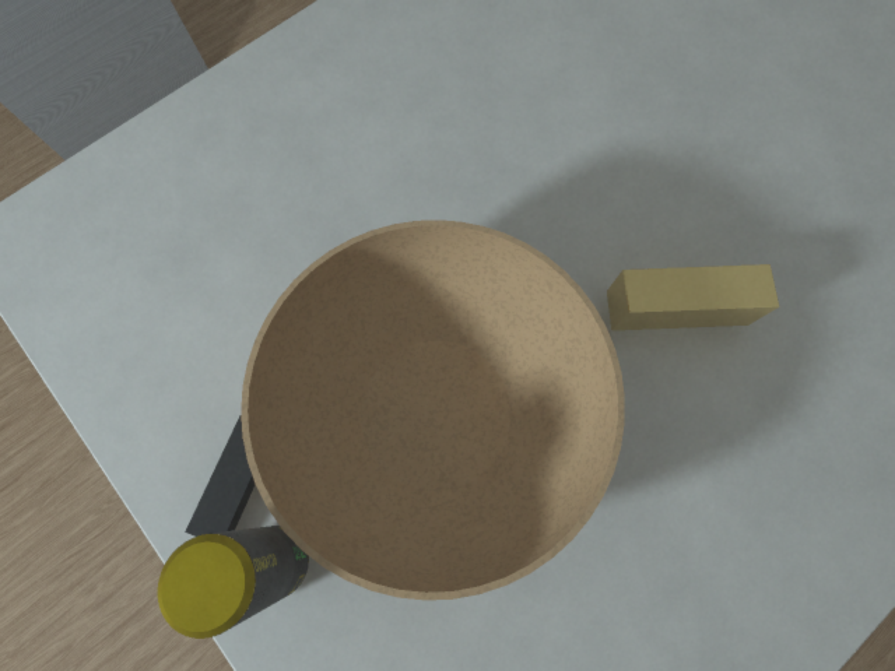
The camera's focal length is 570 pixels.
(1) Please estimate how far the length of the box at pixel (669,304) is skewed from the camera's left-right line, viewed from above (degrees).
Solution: 2
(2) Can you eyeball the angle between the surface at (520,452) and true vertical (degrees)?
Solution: 57
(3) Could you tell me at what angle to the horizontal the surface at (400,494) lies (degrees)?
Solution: 33
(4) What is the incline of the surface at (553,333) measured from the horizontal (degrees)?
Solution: 55
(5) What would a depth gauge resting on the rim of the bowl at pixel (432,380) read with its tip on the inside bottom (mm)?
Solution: 90
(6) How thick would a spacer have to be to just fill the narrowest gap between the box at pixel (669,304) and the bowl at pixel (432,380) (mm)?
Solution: 47
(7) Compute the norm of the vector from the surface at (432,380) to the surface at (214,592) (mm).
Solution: 224
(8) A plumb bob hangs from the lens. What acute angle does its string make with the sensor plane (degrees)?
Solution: 73
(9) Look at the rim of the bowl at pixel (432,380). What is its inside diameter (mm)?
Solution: 244
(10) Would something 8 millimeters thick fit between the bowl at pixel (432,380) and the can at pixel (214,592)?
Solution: Yes
